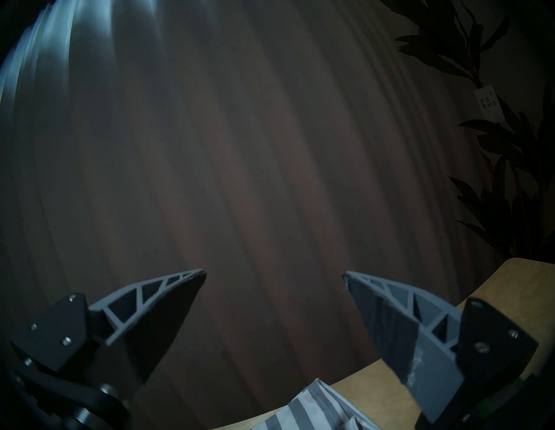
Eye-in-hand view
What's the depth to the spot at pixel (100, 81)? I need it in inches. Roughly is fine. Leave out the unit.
25
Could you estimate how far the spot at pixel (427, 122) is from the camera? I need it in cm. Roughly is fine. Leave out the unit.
75
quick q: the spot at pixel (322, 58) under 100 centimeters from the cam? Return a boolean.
True
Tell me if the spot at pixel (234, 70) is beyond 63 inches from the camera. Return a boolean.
False
